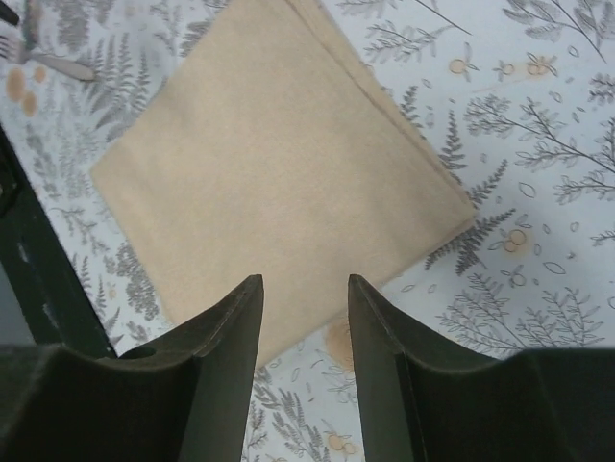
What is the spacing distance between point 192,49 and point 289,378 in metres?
0.281

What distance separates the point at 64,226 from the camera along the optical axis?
419 mm

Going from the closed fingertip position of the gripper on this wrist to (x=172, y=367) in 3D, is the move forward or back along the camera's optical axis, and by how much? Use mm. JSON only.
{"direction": "back", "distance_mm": 92}

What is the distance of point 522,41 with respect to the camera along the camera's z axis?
206 millimetres

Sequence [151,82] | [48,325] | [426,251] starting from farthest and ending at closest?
[48,325] → [151,82] → [426,251]

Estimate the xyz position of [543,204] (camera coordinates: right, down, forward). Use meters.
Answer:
(0.130, -0.017, 0.206)

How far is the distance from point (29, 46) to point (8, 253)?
25.5cm

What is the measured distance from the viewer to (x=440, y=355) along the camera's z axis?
7.2 centimetres

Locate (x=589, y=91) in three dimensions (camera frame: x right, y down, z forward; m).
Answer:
(0.146, -0.074, 0.193)

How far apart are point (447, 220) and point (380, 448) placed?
0.171 meters

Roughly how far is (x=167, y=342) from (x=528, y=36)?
0.236 metres

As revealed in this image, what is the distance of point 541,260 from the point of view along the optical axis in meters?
0.207

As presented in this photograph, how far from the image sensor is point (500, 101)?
8.38 inches

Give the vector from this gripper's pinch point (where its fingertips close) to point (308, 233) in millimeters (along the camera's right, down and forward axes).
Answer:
(2, -20, 125)

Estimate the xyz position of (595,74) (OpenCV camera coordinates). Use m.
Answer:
(0.148, -0.082, 0.192)

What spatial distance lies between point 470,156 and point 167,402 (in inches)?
8.55

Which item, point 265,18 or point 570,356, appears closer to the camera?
point 570,356

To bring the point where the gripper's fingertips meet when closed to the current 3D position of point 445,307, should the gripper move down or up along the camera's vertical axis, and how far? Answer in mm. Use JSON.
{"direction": "down", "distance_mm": 25}

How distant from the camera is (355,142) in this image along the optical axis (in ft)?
0.835

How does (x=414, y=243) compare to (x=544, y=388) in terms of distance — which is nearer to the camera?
(x=544, y=388)

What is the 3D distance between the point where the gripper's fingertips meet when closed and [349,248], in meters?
0.115

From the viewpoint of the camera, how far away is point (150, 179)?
1.146 ft

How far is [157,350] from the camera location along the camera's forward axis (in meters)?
0.075

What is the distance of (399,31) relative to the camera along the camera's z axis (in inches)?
9.34

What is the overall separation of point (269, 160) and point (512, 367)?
26.5 cm

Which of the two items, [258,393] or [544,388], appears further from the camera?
[258,393]

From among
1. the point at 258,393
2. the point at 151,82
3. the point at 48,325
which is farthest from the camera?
the point at 48,325
